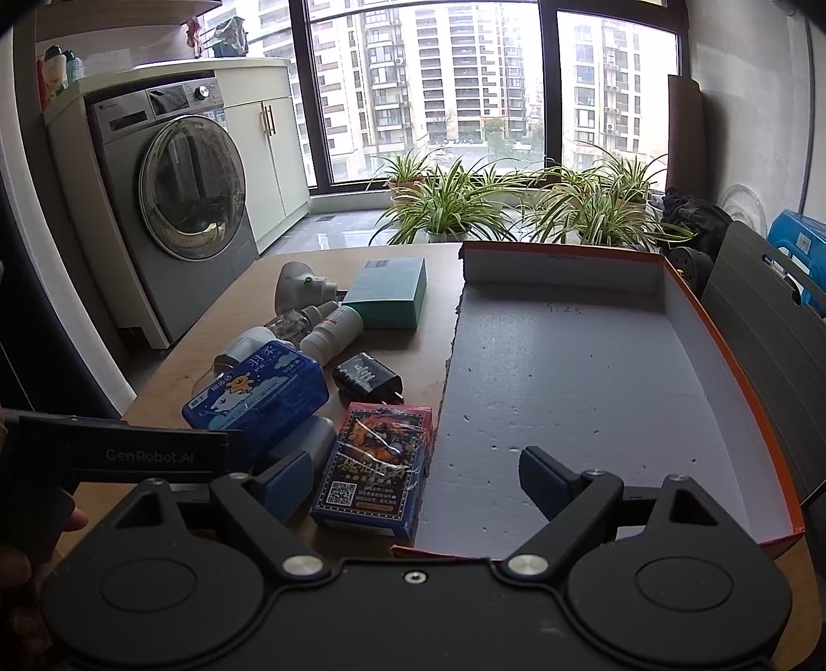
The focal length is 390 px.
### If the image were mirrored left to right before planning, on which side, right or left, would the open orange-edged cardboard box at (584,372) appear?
left

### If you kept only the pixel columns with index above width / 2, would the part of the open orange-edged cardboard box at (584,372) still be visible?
yes

